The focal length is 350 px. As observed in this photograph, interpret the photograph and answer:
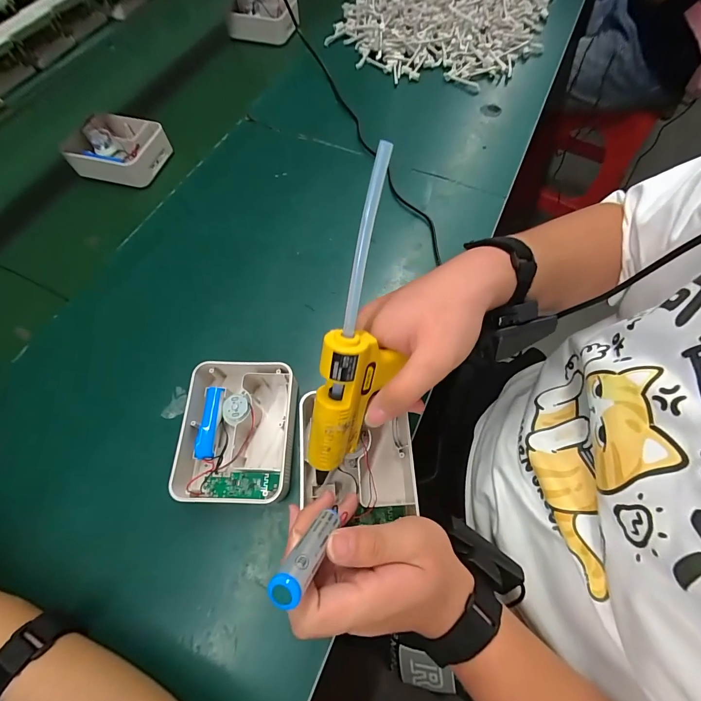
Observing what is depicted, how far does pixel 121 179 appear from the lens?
20.25 inches

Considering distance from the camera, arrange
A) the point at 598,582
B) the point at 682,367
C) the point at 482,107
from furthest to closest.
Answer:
1. the point at 482,107
2. the point at 598,582
3. the point at 682,367

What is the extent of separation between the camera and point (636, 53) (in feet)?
2.80

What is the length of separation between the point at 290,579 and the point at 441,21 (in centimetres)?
88.6

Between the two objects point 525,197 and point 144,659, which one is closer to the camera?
point 144,659

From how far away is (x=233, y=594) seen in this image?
0.30 metres

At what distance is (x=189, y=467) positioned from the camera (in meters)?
0.33

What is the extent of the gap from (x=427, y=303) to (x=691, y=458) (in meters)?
0.19

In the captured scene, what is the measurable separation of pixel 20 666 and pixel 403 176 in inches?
24.65

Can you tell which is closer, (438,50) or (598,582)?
(598,582)

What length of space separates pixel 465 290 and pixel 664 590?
21.7 centimetres

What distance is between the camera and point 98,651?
10.34 inches

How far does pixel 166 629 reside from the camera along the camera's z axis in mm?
291

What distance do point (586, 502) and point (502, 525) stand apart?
0.08m

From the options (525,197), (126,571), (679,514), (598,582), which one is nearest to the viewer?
(679,514)

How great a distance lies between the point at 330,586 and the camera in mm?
215

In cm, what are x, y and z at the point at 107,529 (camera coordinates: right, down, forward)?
(-23.1, 16.9, 32.9)

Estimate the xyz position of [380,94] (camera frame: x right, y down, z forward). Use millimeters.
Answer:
(51, -433, 585)

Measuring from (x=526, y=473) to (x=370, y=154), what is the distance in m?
0.48

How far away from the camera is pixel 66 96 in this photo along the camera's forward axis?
27.91 inches

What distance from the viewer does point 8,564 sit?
0.956 ft

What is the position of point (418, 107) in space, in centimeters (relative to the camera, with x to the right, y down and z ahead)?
(11.2, -40.0, 57.1)

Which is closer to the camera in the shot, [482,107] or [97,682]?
[97,682]
